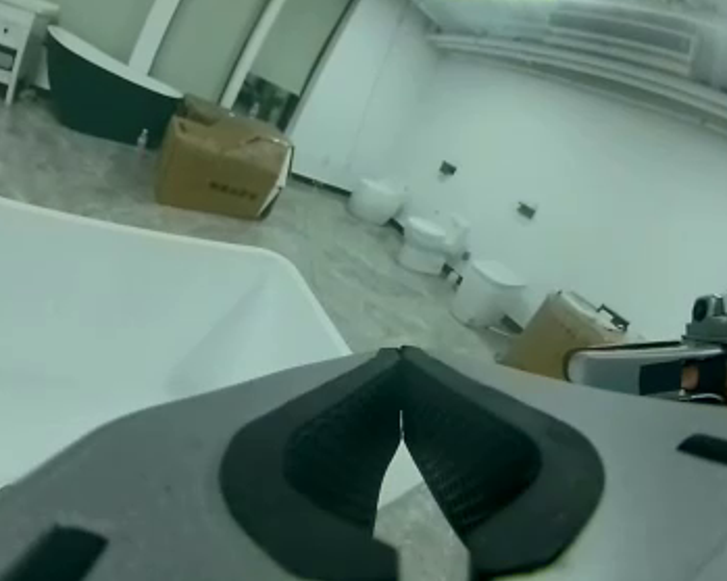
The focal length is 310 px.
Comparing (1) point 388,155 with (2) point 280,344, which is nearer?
(2) point 280,344

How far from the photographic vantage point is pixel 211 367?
0.952 metres

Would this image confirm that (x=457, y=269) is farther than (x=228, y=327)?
Yes

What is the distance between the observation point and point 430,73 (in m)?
3.601

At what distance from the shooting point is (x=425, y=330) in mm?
2239

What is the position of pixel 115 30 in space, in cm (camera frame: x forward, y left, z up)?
(188.8, 244.7, 220.4)

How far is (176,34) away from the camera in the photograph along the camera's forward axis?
2204 mm

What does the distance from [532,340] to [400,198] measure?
2334mm

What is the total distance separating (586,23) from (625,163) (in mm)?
1310

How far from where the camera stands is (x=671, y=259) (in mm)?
1915

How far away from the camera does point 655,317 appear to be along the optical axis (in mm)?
2045

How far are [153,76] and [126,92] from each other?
0.850 m

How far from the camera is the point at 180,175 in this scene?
1794 mm

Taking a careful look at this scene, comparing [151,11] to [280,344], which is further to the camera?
[151,11]

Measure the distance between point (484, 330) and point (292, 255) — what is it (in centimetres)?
169.8

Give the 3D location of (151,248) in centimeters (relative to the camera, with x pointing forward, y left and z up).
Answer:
(73.1, 53.9, 7.8)

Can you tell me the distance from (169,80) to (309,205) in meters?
1.999

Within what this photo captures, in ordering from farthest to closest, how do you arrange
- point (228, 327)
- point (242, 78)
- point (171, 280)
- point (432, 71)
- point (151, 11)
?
point (432, 71)
point (242, 78)
point (151, 11)
point (228, 327)
point (171, 280)

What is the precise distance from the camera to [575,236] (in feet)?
8.191

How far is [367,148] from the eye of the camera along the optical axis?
3.925 metres

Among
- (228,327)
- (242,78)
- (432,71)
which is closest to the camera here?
(228,327)

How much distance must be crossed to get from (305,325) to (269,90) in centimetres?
333.4

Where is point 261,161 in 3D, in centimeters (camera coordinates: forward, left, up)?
(199.1, 71.9, 85.2)
